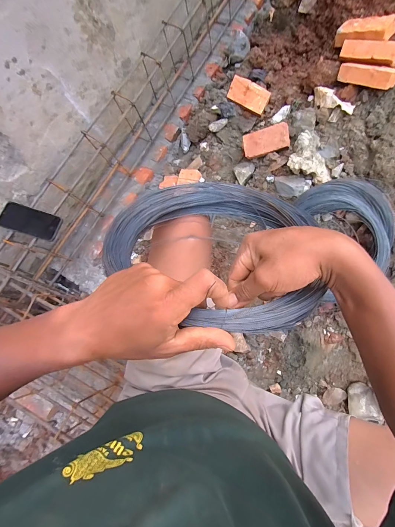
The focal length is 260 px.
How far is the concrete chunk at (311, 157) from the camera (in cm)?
78.1
